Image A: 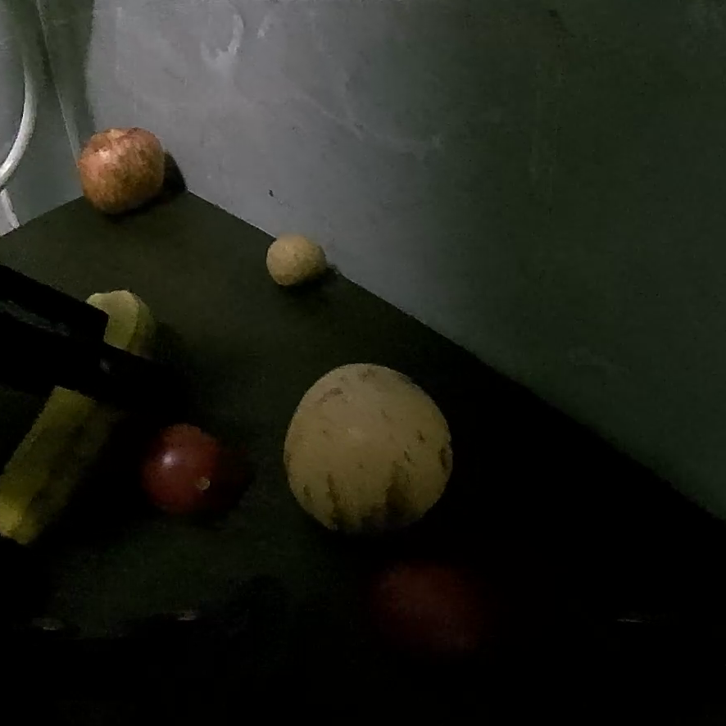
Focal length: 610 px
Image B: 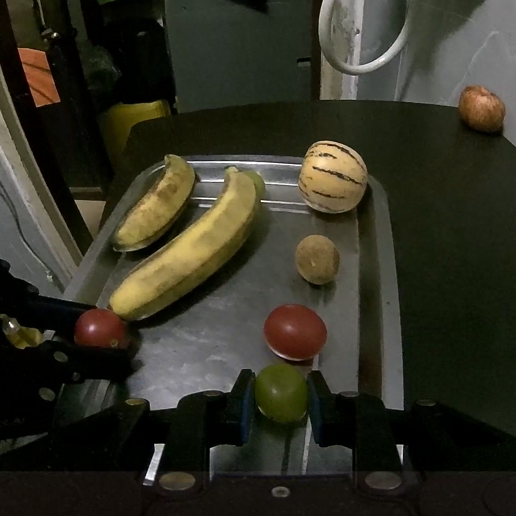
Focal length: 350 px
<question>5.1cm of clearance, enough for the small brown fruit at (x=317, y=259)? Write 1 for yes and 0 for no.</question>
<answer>1</answer>
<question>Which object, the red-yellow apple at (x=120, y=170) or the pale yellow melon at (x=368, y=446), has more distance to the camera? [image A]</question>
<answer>The red-yellow apple</answer>
